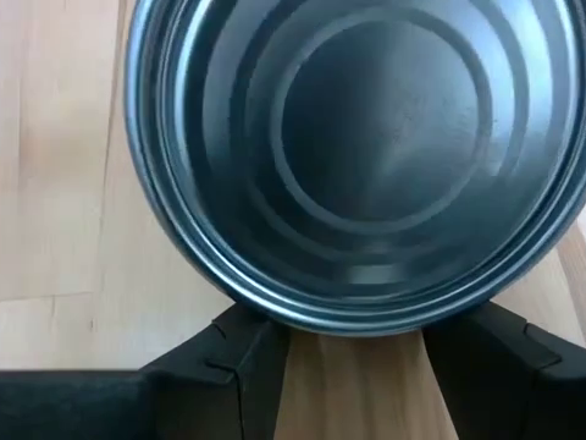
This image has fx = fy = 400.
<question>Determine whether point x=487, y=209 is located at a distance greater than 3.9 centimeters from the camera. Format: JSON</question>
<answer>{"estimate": true}</answer>
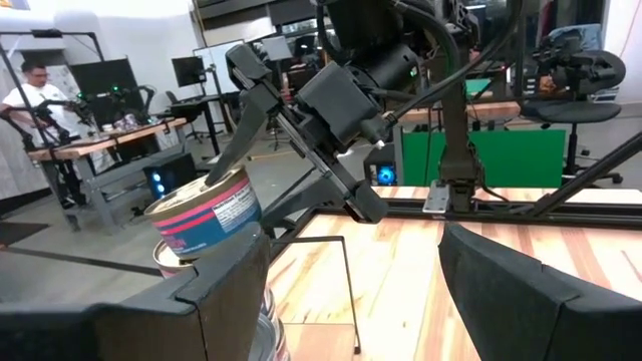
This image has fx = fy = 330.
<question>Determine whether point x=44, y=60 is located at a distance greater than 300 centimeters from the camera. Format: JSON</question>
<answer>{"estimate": true}</answer>
